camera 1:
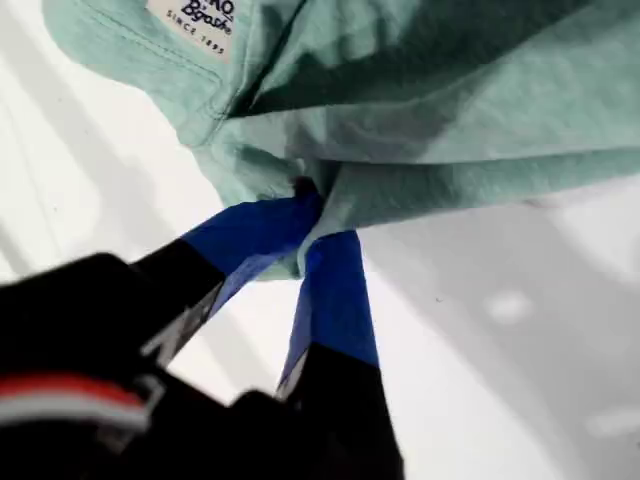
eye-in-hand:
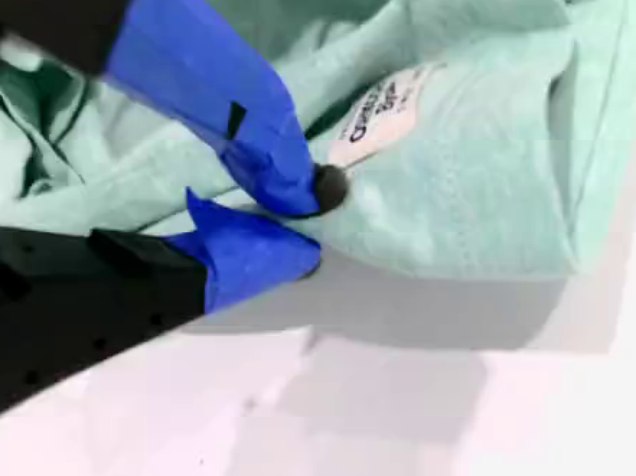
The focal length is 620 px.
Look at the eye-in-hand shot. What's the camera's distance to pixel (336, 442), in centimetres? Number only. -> 13.6
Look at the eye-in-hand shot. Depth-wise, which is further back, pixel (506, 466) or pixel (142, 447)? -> pixel (142, 447)
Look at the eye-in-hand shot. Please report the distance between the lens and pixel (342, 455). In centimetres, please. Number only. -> 13.4
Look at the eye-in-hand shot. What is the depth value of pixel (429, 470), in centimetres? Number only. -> 12.2
